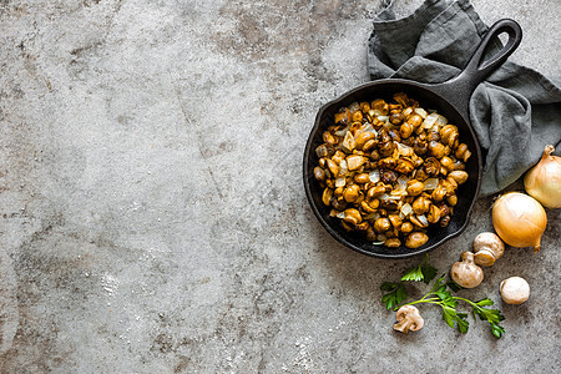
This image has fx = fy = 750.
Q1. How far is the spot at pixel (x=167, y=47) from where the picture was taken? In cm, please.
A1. 92.0 centimetres

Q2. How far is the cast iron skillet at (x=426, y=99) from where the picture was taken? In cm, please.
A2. 86.8 centimetres

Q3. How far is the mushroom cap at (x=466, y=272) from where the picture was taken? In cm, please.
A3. 89.3 centimetres

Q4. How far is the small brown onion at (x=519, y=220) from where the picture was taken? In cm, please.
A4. 87.2 centimetres

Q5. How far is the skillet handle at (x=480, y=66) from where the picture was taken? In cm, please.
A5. 85.1 centimetres

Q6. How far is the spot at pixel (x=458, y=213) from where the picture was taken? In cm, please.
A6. 87.8 centimetres

